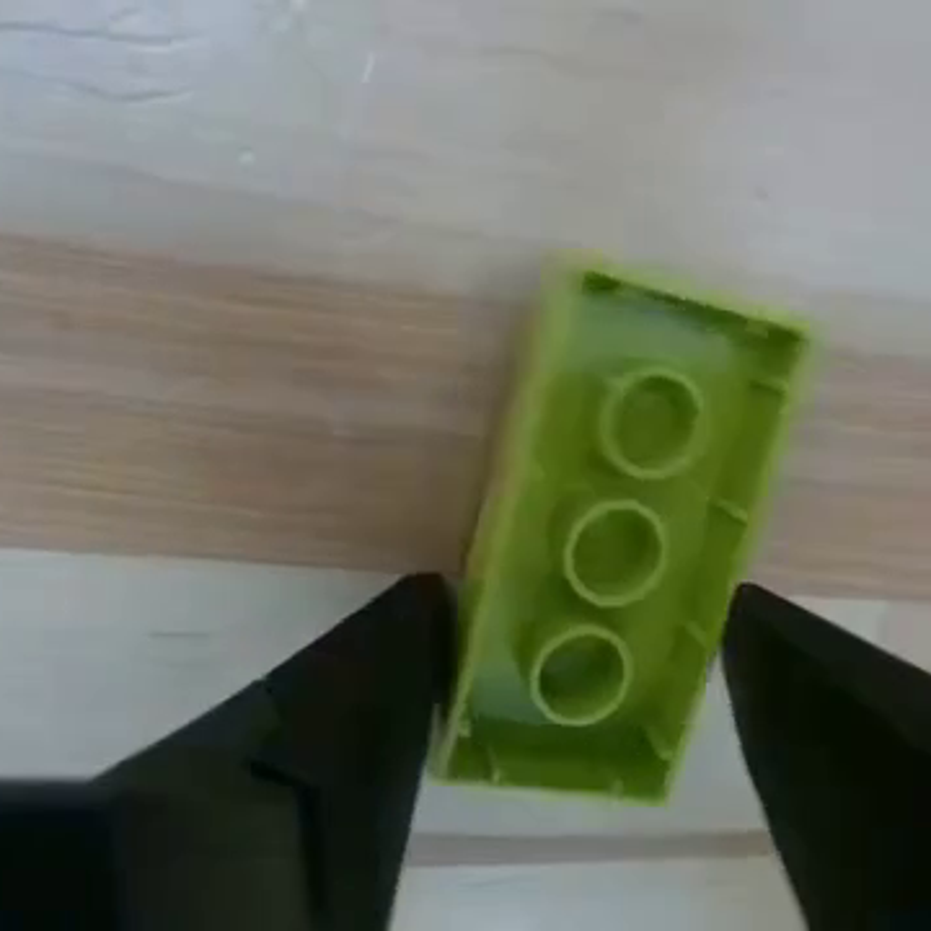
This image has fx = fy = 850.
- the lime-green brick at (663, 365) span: 5.9cm
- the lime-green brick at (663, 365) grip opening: 3.0cm
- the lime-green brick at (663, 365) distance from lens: 9.4cm
